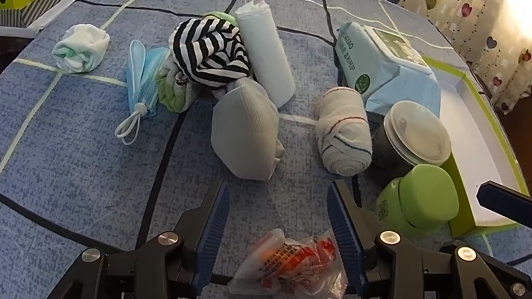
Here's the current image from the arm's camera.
(1) If this photo were flipped top-to-bottom, on which side of centre would the blue face mask be: right or left?
1. left
2. right
Solution: 1
(2) Would the right arm have the shorter reach to the blue face mask, if arms stood at the photo's left and right edges?
1. yes
2. no
Solution: 2
